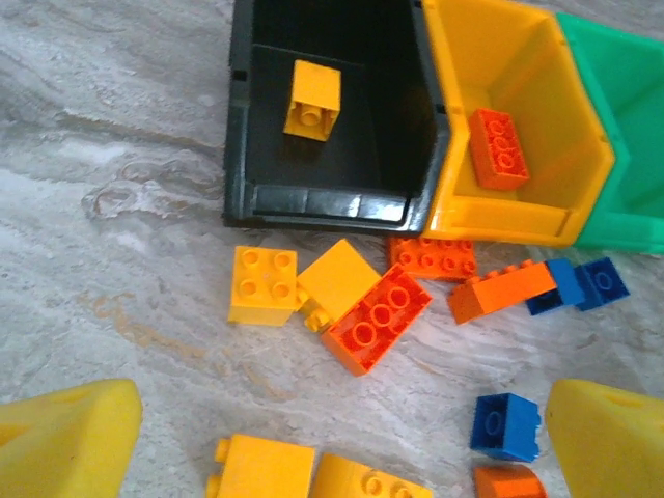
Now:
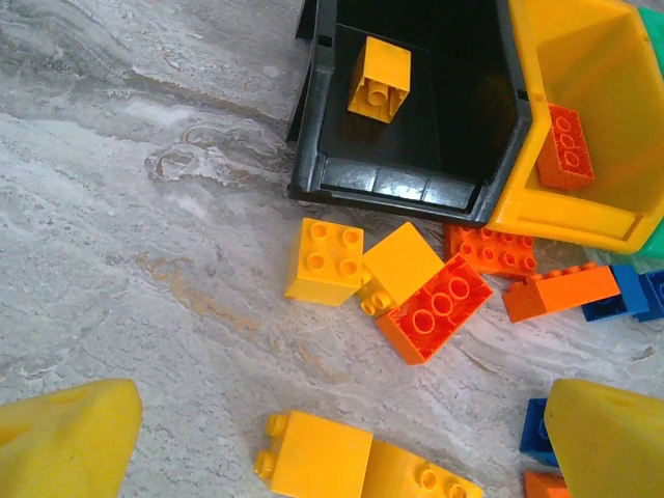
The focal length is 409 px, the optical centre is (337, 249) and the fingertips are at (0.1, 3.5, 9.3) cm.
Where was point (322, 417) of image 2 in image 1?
[265, 437]
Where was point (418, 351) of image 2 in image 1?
[360, 363]
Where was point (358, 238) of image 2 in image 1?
[290, 260]
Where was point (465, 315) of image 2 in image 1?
[405, 324]
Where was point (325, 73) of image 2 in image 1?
[242, 106]
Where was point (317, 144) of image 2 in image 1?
[245, 173]
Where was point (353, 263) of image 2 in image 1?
[285, 285]
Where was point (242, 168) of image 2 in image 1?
[181, 199]
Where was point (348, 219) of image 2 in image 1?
[288, 240]
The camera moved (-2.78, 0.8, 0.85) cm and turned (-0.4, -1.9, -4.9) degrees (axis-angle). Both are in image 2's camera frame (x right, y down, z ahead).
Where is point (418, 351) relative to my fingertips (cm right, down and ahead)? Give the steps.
In image 1: (360, 363)
Lens distortion: small
Without the rotation = (360, 363) rotated by (0.4, 1.9, 4.9) degrees = (364, 362)
Shift in x = 364 - 418 = -54 px
Pixels from centre = 364 - 337 = 27 px
Depth = (focal length * move right - pixels from centre * move ahead) / shift = (409 * (-2.78) - 27 * 0.85) / (-54) = (-1137.02 - 22.95) / (-54) = -1159.97 / (-54) = 21.5 cm
Right of the camera = (x - centre x) * depth / focal length = (418 - 337) * 21.5 / 409 = 4.3 cm
Down from the camera = (y - centre y) * depth / focal length = (351 - 249) * 21.5 / 409 = 5.4 cm
From the fingertips = (right, down, depth) - fingertips = (4.3, 5.4, 21.5) - (0.1, 3.5, 9.3) = (4.2, 1.9, 12.2) cm
Between the fingers? no
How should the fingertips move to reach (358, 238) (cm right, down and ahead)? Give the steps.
In image 1: (290, 260)
Lens distortion: small
Without the rotation = (290, 260) rotated by (0.4, 1.9, 4.9) degrees = (303, 254)
Shift in x = 303 - 358 = -55 px
Pixels from centre = 303 - 337 = -34 px
Depth = (focal length * move right - pixels from centre * move ahead) / shift = (409 * (-2.78) - (-34) * 0.85) / (-55) = (-1137.02 - (-28.9)) / (-55) = -1108.12 / (-55) = 20.1 cm
Right of the camera = (x - centre x) * depth / focal length = (358 - 337) * 20.1 / 409 = 1.0 cm
Down from the camera = (y - centre y) * depth / focal length = (238 - 249) * 20.1 / 409 = -0.5 cm
From the fingertips = (right, down, depth) - fingertips = (1.0, -0.5, 20.1) - (0.1, 3.5, 9.3) = (0.9, -4.0, 10.8) cm
Between the fingers? no
